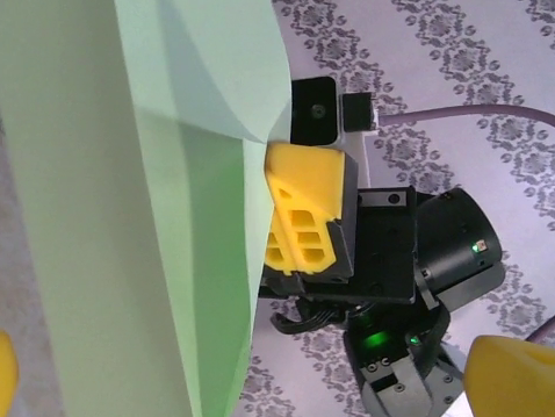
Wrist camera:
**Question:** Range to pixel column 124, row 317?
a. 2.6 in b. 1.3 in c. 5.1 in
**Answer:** c

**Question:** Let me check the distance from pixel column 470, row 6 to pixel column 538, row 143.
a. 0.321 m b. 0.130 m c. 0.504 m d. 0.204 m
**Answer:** d

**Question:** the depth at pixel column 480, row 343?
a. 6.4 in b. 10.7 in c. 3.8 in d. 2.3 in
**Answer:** c

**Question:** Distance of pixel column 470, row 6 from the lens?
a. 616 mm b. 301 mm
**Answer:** a

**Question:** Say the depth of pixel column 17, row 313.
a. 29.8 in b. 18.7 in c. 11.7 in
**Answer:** b

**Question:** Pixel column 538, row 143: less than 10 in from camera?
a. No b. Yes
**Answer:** a

